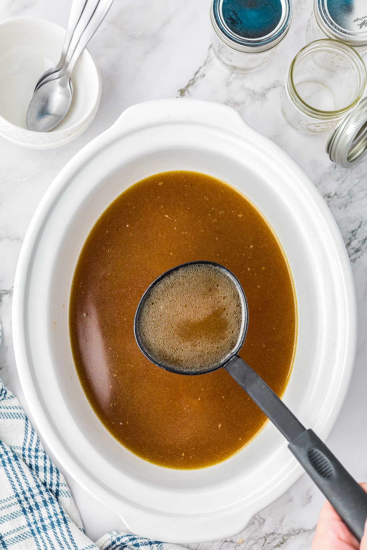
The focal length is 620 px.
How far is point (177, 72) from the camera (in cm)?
53.3
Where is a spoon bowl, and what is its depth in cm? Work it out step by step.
Position in the image: (49, 105)
Edges: (32, 130), (68, 78)
Size in pixels = √((68 − 32)² + (130 − 78)²) = 63 px
Actual size ≈ 5.2 cm
Distance from the camera = focal length × actual size ÷ size in pixels = 620 × 5.2 ÷ 63 = 51.2 cm
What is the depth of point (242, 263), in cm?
51.9
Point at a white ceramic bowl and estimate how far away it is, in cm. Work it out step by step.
Position in the image: (49, 317)
Edges: (178, 541), (184, 99)
Size in pixels = √((184 − 178)² + (541 − 99)²) = 442 px
Actual size ≈ 34.5 cm
Distance from the camera = focal length × actual size ÷ size in pixels = 620 × 34.5 ÷ 442 = 48.4 cm
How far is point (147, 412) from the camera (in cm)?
51.5
